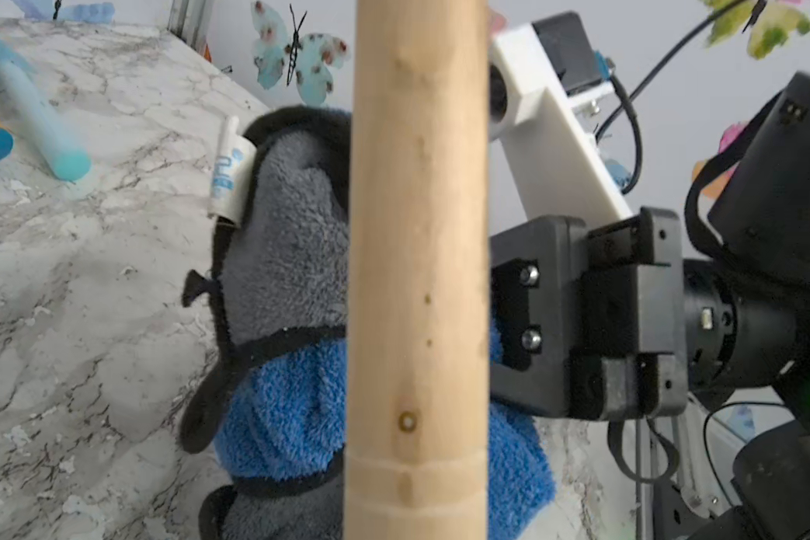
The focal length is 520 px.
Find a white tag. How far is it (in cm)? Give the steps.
Pixel: (234, 150)
Edge pixels: (224, 219), (238, 135)
Size in the image = sqrt((238 - 224)**2 + (219 - 135)**2) = 85 px
True size ~ 2.5 cm
Depth = focal length * true size / size in the image = 520 * 2.5 / 85 = 15.3 cm
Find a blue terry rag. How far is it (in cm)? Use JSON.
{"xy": [281, 435], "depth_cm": 15.1}
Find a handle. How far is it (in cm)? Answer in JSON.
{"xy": [69, 163], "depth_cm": 36.1}
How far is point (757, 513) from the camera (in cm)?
32.0
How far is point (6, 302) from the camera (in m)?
0.283
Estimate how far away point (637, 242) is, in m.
0.159
